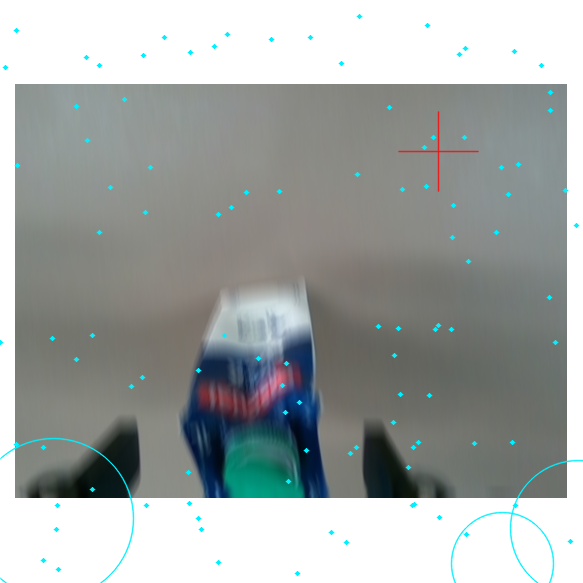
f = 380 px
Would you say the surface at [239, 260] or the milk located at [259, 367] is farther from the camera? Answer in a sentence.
The surface at [239, 260] sits farther back.
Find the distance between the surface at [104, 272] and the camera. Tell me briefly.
32.8 cm from the camera.
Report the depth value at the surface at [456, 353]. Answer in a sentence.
It's 35.0 cm away.
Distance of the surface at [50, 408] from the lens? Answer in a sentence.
It's roughly 36.3 cm from the lens.
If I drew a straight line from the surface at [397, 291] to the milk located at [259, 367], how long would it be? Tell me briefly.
Around 17.3 cm, point to point.
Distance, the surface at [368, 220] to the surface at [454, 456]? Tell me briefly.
Close to 25.0 cm.
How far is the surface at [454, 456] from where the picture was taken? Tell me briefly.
Somewhere near 37.8 cm.
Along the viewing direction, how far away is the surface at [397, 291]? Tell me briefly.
Approximately 33.5 cm.
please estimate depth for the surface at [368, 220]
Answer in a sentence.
The camera is 31.9 cm from the surface at [368, 220].
